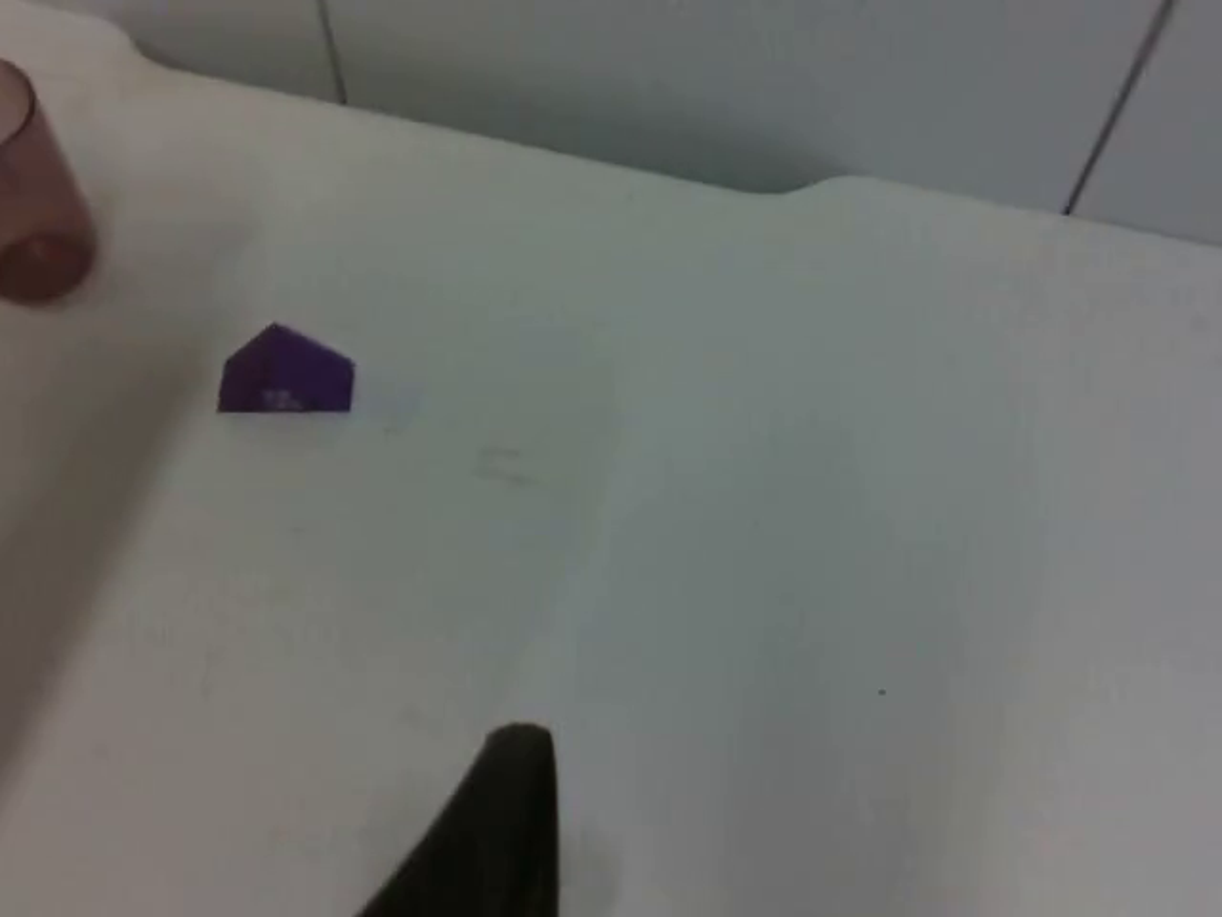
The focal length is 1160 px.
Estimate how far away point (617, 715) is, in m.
0.465
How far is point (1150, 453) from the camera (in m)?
0.545
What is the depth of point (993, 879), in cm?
43.6
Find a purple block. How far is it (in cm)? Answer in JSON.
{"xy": [281, 373], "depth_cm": 52.5}
